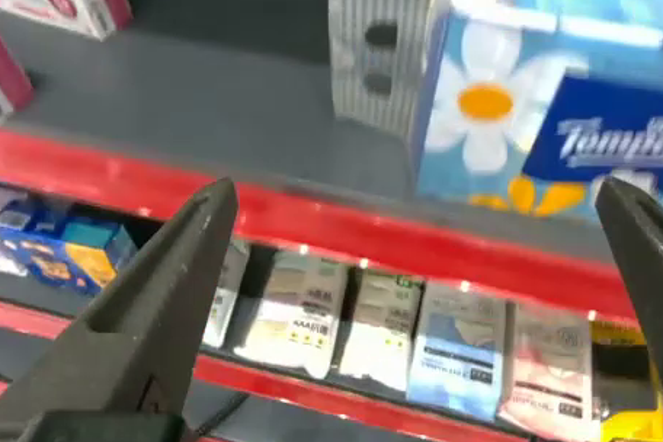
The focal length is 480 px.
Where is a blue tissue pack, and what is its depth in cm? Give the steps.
Pixel: (455, 375)
Opposite edges: (414, 343), (502, 359)
Apparent span = √((502 - 414)² + (359 - 343)²) = 89 px
Actual span ≈ 12.9 cm
Depth = focal length · actual span / apparent span = 480 · 12.9 / 89 = 69.6 cm
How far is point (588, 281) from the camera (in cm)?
32.2
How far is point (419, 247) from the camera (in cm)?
32.6
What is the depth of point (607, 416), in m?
0.67
